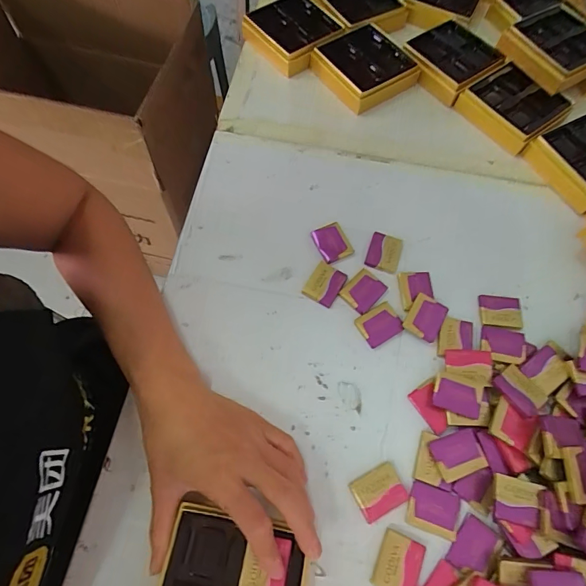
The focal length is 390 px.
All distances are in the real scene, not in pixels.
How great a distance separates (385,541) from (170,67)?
1152mm

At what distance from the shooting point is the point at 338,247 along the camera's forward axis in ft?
1.306

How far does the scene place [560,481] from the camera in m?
0.297

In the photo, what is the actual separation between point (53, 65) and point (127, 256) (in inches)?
39.64

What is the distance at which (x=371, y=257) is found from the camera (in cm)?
39.9

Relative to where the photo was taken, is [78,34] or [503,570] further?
[78,34]

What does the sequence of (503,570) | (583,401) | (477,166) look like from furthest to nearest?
(477,166), (583,401), (503,570)

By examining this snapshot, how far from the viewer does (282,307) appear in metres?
0.377

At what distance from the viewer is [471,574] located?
29.2 cm

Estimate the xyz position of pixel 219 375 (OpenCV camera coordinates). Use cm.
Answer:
(-6.4, 7.2, 34.4)

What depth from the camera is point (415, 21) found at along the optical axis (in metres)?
0.545

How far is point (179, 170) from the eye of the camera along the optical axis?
1.178m

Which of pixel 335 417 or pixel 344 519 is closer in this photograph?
pixel 344 519

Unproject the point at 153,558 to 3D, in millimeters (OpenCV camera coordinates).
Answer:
(-99, 189, 281)

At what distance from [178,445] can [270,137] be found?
0.343m

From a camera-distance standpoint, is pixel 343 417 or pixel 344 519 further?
pixel 343 417

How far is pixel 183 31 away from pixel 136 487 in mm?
1016

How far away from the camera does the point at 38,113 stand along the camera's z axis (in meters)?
0.687

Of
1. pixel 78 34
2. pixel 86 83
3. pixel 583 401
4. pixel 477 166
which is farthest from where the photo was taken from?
pixel 86 83

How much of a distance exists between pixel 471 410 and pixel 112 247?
0.342 m

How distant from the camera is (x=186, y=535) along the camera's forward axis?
284mm

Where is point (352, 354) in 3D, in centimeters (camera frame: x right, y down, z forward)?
(5.5, 5.6, 36.2)

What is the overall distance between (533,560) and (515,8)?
2.290ft
